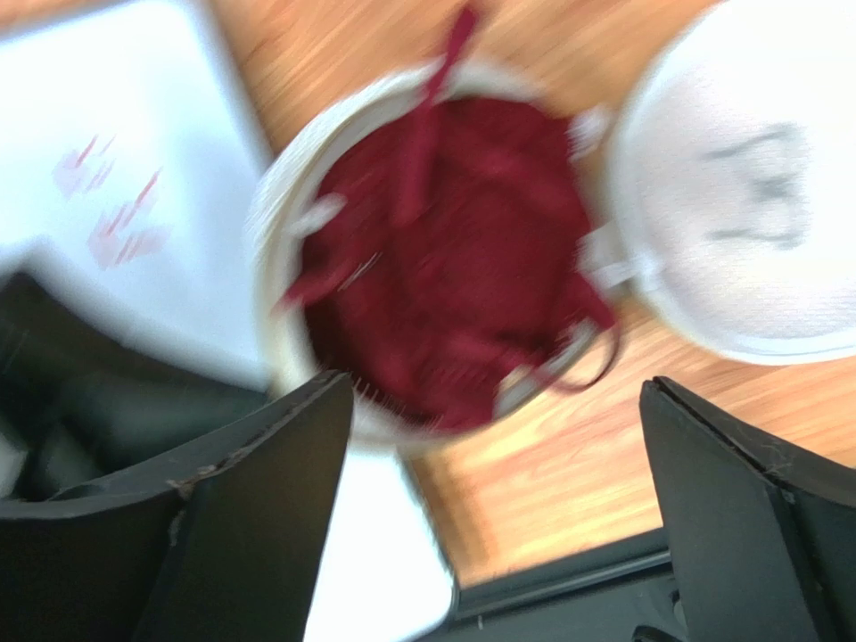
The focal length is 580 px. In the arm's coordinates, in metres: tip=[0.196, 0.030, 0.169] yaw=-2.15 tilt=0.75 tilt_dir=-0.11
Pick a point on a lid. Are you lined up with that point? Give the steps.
Lid: at (814, 161)
Where the gripper would land, going straight down: (585, 314)
Gap right in the image ~ 0.081 m
Gap up in the image ~ 0.060 m
Image right, in the arm's axes = (cos(yaw), sin(yaw)) = (cos(-2.15), sin(-2.15)) = (-0.547, -0.837)
Image up, in the arm's axes = (-sin(yaw), cos(yaw)) = (0.837, -0.547)
Move = gap right * image right + gap up * image up = 0.081 * (-0.547, -0.837) + 0.060 * (0.837, -0.547) = (0.006, -0.101) m
Target = tip + move = (0.196, 0.030) + (0.006, -0.101) = (0.202, -0.071) m
Distance to move = sqrt(0.006**2 + (-0.101)**2) = 0.101 m
Lined up (within 0.02 m)? 0.101 >= 0.02, so no
